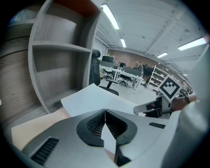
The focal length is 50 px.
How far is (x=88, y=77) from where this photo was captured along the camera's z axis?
0.299 meters

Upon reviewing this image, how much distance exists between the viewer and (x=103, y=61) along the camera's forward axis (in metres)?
2.393

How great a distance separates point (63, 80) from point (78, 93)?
0.164 metres

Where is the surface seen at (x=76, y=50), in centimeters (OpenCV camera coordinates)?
(-16.0, -19.6, 22.7)

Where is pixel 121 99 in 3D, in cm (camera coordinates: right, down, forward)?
(10.4, 8.5, 28.2)

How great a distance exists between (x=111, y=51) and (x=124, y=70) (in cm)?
369.4

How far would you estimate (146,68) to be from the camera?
133.68 inches

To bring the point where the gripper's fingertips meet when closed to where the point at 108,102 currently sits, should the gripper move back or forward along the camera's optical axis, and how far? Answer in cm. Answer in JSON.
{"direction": "forward", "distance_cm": 13.5}

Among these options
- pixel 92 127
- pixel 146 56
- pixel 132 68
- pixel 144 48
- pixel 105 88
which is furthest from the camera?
pixel 146 56

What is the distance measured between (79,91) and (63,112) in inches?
5.04

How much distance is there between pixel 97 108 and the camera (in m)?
0.203

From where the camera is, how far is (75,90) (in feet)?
1.141

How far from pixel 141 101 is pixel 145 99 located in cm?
39.0

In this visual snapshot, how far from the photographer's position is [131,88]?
266.6cm

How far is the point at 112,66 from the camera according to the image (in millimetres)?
2265

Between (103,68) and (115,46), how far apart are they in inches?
130.38

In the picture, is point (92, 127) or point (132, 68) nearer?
point (92, 127)

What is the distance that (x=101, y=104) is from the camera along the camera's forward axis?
8.84 inches

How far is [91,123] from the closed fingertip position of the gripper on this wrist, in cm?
5.7

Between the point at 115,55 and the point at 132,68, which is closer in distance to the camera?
the point at 132,68

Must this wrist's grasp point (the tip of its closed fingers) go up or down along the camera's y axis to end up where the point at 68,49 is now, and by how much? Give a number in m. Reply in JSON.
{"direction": "up", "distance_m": 0.226}

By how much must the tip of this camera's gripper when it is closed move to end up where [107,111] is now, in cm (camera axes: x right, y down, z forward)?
(-0.3, 0.1, -1.7)

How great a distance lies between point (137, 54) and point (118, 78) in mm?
2939

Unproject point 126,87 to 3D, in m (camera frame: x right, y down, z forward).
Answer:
(1.219, 0.107, 2.617)

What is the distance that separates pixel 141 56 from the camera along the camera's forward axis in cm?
341.3

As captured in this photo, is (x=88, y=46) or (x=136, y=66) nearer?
(x=88, y=46)

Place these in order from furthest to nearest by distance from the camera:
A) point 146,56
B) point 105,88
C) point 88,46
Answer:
point 146,56
point 105,88
point 88,46
